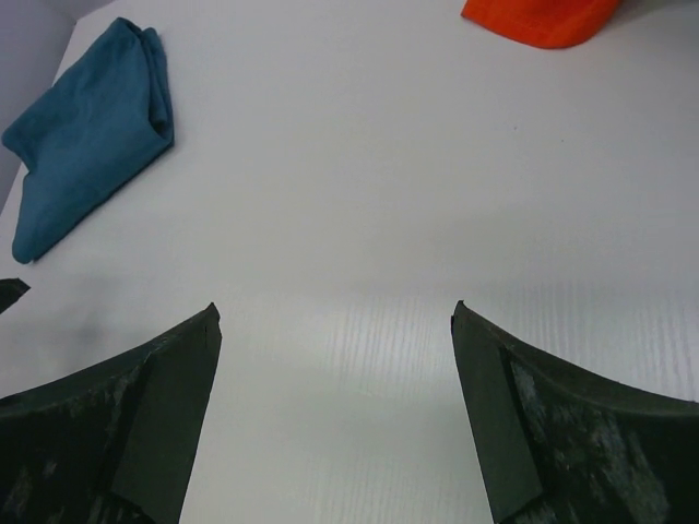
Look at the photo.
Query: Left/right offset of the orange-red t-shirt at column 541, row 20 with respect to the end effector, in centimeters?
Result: right: 13.9 cm
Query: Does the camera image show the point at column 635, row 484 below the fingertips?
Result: yes
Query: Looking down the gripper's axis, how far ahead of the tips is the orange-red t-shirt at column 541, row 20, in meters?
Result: ~0.236 m
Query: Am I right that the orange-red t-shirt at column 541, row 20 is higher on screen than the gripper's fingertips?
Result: yes
